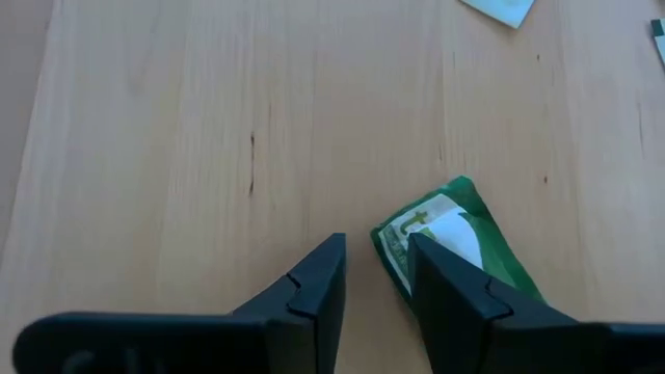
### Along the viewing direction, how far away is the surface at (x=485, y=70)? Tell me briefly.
115 millimetres or so.

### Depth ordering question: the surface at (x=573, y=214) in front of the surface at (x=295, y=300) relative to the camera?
no

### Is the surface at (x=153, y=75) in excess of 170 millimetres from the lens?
no

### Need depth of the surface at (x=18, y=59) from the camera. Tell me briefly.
103 millimetres.

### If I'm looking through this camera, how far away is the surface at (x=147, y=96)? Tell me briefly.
Maybe 104 millimetres.

